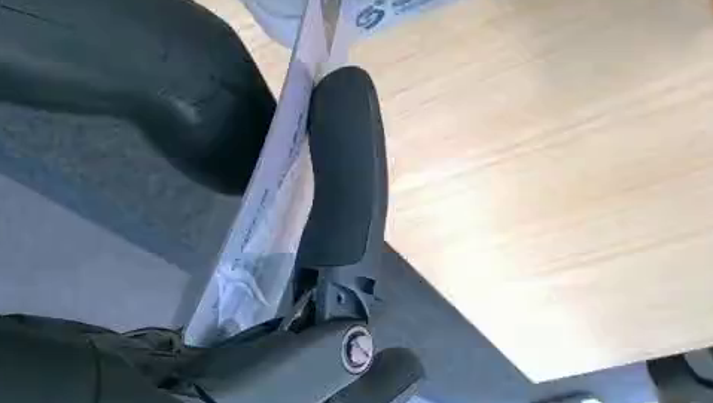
**For this image, determine the depth of the surface at 93,186. Report lengths in millimeters.**
1496 mm

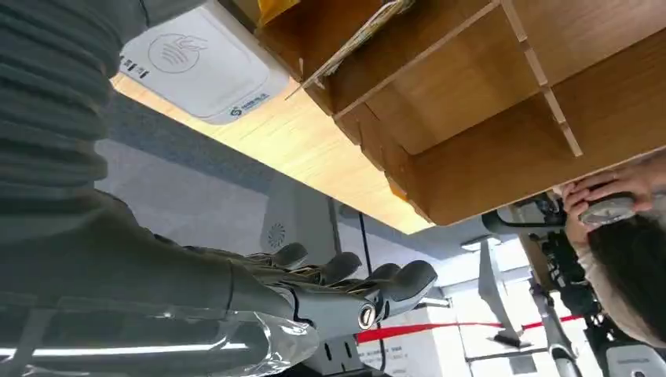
**For this image, determine the depth of the box at 472,117. Report lengths in millimeters.**
237 mm

